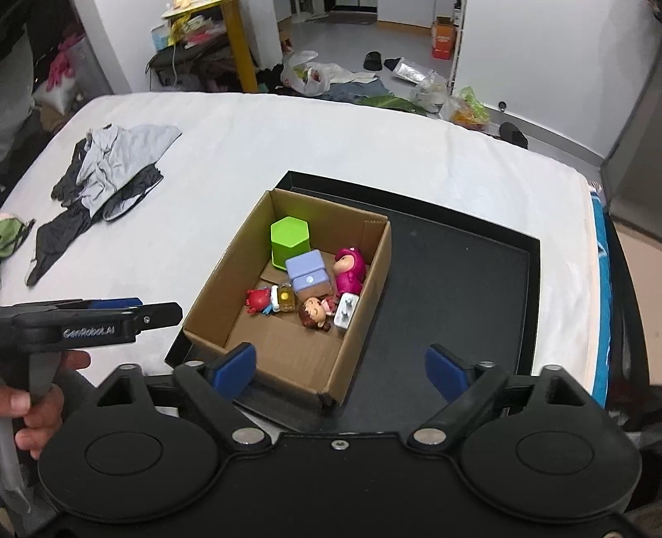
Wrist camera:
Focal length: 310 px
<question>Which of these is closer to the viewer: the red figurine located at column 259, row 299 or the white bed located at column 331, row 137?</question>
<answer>The red figurine</answer>
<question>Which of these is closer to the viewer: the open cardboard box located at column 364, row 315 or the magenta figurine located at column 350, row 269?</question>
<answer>The open cardboard box</answer>
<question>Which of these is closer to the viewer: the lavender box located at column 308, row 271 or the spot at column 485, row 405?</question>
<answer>The spot at column 485, row 405</answer>
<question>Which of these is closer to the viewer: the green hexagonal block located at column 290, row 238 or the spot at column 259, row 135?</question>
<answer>The green hexagonal block located at column 290, row 238</answer>
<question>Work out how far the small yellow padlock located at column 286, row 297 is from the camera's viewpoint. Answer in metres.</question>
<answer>0.363 m</answer>
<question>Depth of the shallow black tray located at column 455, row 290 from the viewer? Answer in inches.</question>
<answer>15.3 in</answer>
